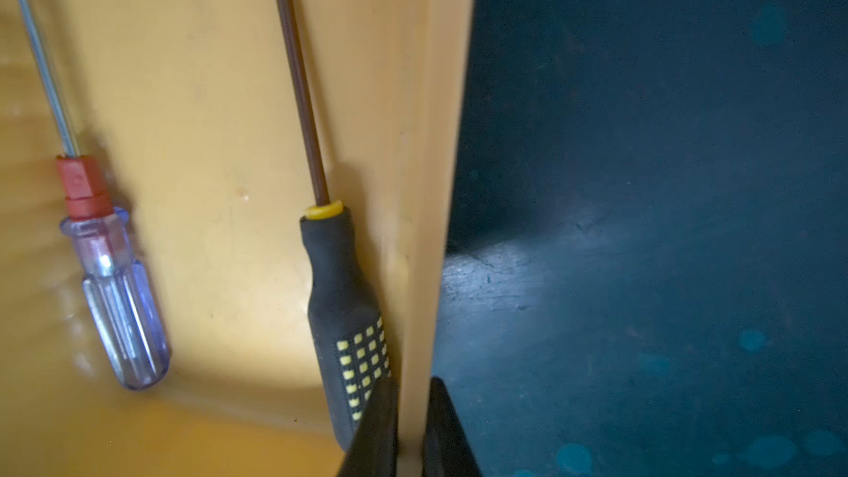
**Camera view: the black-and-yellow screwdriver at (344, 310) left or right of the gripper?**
Left

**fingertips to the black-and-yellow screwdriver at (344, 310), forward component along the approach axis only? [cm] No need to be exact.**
3 cm

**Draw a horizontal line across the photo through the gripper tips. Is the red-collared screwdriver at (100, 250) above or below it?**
Above

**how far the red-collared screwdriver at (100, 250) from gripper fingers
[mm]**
143 mm

